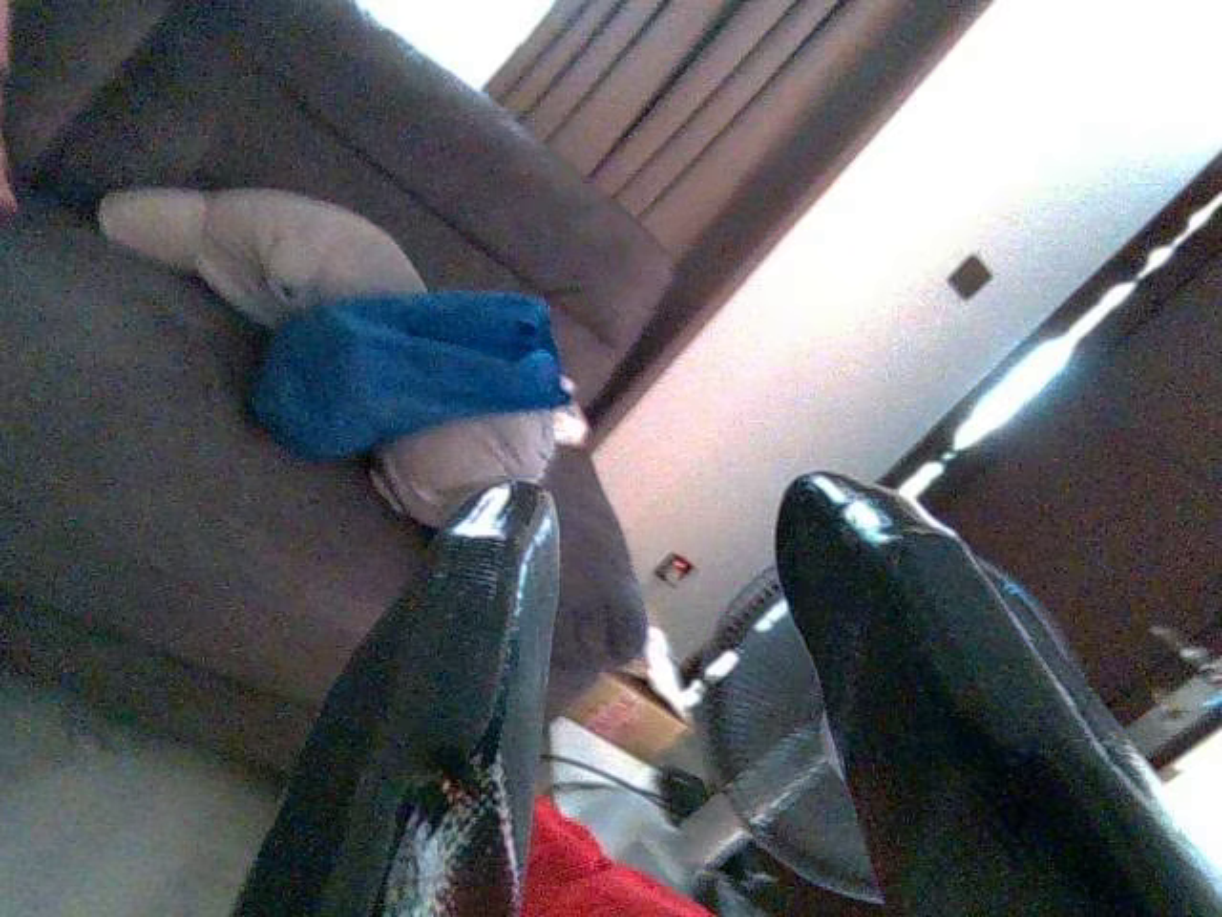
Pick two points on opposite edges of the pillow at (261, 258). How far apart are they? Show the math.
Physical size ~ 17.7 cm
Edges: (261, 190), (261, 323)
Size in the image = 323 - 190 = 133 px
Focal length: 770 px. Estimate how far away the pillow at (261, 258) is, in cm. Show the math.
Depth = focal length * physical size / size in the image = 770 * 17.7 / 133 = 102.5 cm
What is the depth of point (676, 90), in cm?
135.4
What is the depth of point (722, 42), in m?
1.328
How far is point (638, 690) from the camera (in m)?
1.111
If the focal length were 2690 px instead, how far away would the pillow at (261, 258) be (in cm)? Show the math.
Depth = focal length * physical size / size in the image = 2690 * 17.7 / 133 = 358.0 cm
